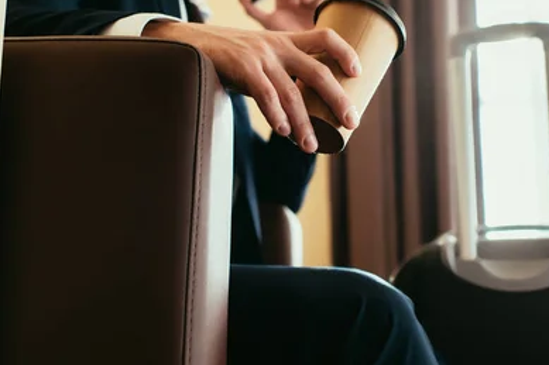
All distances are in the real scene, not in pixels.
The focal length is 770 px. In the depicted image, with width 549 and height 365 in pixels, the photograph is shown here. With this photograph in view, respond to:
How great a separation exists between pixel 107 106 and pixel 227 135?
0.11 metres

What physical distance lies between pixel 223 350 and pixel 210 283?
7 cm

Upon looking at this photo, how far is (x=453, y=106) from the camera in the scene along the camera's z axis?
1463 mm

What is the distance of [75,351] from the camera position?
0.57 metres

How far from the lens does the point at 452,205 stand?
240cm

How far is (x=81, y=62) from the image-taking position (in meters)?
0.60

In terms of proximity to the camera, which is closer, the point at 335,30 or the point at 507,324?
the point at 335,30

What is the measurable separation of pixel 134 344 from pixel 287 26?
2.75ft

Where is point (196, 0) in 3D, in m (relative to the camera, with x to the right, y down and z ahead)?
(-0.13, -0.31, 1.31)

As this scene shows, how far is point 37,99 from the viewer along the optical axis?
23.8 inches

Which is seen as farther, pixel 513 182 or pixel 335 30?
pixel 513 182

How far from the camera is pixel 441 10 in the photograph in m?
2.49

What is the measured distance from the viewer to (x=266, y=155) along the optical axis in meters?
1.38

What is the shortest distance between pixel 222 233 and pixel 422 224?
187 cm

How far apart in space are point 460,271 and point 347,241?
3.68 feet

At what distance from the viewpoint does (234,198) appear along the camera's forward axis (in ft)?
3.63

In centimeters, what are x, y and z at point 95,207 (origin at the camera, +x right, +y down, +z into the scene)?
(-14, 2, 58)

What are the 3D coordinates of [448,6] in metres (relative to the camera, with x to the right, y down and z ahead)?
(0.57, -0.58, 2.49)

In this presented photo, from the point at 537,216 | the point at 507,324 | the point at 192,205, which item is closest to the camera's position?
the point at 192,205

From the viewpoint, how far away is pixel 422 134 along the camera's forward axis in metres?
2.50

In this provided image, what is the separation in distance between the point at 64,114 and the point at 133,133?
0.19ft

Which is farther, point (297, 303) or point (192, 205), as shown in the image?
point (297, 303)

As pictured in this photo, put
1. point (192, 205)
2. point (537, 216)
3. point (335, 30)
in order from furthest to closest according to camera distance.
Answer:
point (537, 216)
point (335, 30)
point (192, 205)
